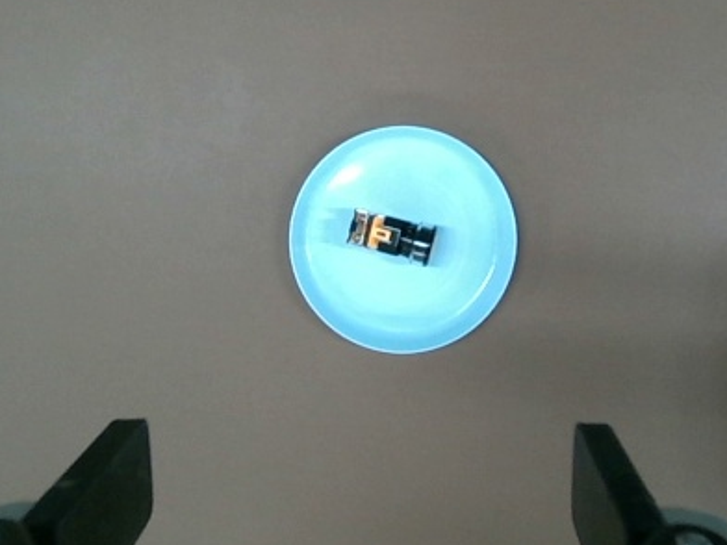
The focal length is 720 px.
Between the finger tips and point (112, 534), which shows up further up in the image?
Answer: the finger tips
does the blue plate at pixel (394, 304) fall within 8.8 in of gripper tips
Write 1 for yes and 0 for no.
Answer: 0
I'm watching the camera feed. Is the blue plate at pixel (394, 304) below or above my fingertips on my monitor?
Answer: above
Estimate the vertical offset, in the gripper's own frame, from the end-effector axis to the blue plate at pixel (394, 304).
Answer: down by 2.8 in
